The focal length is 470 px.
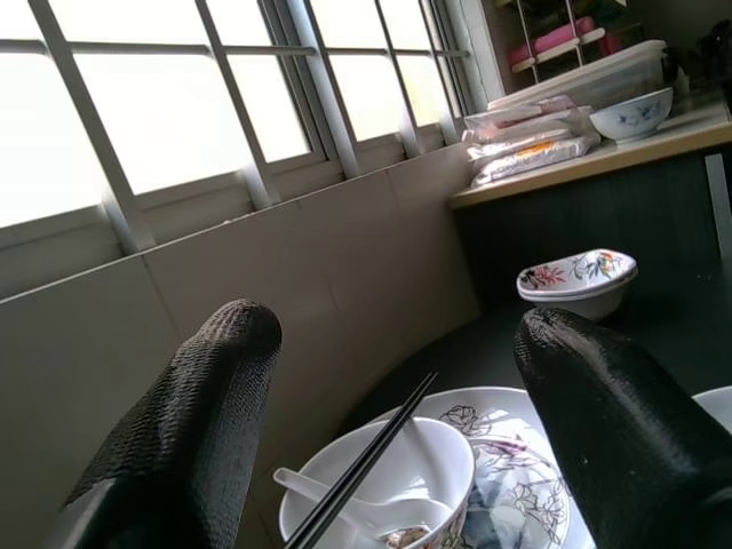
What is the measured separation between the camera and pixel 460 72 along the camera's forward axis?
1.146 m

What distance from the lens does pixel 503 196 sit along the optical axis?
751 millimetres

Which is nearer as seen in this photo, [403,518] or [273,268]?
[403,518]

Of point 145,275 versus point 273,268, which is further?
point 273,268

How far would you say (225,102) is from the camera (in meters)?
0.549

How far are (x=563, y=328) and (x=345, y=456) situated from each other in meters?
0.298

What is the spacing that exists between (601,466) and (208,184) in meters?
0.537

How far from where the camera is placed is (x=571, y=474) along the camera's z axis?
80 millimetres

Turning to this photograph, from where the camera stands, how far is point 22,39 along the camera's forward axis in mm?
397

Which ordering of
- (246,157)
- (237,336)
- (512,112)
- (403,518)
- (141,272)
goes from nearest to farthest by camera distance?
(237,336), (403,518), (141,272), (246,157), (512,112)

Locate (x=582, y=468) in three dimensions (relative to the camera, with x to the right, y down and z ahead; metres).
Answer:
(0.035, 0.032, 0.076)

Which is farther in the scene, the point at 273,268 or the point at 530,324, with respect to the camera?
the point at 273,268

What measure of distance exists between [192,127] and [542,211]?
0.523 metres

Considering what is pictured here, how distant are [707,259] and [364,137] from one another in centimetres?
54.5

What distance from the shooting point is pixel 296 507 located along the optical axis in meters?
0.310

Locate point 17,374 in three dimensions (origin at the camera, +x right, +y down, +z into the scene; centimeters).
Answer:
(-23.2, 6.6, 30.5)

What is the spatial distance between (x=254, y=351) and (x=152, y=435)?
0.086 ft

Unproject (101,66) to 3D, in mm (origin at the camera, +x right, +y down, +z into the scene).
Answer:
(-266, -207, 458)

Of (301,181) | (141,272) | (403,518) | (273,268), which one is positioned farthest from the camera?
(301,181)

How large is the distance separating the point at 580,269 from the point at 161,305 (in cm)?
49.3

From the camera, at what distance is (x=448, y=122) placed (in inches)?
39.22

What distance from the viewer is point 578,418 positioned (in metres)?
0.076

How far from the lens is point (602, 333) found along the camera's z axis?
0.078 metres
